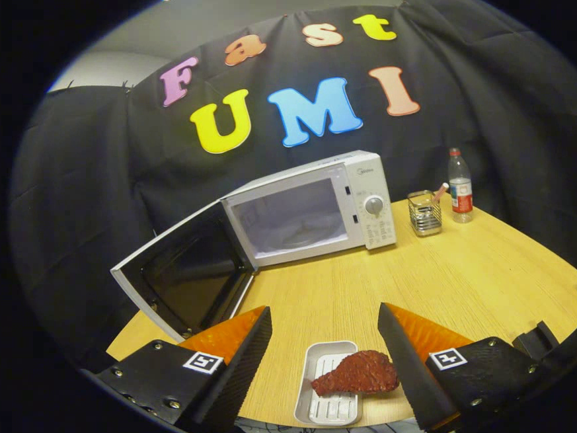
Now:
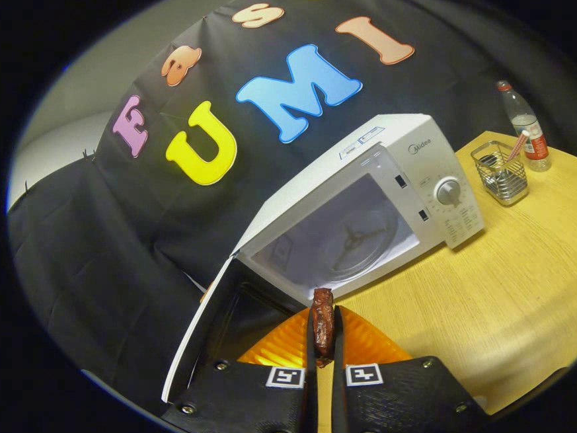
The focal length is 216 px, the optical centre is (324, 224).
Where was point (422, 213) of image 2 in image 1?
[354, 217]
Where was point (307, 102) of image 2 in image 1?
[316, 122]
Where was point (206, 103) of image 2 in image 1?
[245, 91]
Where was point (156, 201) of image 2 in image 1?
[160, 149]
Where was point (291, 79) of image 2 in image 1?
[313, 100]
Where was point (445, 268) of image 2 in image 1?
[359, 263]
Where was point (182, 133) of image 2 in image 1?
[213, 105]
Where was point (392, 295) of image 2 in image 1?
[313, 267]
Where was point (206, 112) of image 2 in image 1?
[241, 98]
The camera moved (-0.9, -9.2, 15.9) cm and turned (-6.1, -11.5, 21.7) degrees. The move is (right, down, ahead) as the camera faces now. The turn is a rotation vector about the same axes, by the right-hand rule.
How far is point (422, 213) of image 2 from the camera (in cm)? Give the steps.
Match in image 1: (354, 217)
Lens distortion: too large to triangulate
Estimated depth: about 29.5 cm
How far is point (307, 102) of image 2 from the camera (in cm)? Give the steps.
Match in image 1: (316, 122)
Lens distortion: too large to triangulate
Estimated depth: about 58.3 cm
